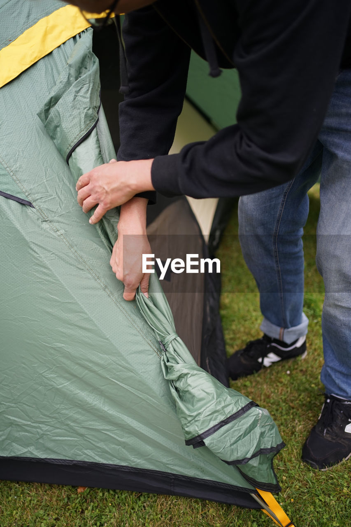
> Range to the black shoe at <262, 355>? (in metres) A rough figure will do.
Around 2.1 metres.
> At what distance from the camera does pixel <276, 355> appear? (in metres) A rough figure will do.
Around 2.1 metres.
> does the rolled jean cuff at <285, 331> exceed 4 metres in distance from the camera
No.
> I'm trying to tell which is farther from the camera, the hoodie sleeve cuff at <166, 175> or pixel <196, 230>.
Pixel <196, 230>.
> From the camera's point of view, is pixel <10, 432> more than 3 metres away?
No.
